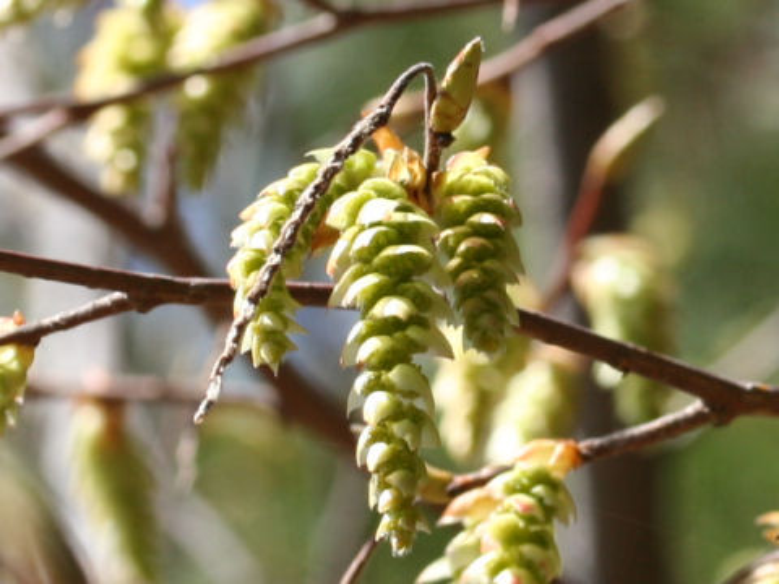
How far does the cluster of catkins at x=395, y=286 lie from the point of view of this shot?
205 millimeters.

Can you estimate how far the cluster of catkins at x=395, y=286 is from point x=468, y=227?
16 millimeters.

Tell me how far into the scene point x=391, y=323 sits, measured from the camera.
202 millimeters.

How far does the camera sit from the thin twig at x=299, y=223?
204 millimeters.

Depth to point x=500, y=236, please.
214 millimeters.

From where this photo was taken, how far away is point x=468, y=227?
217 millimeters.

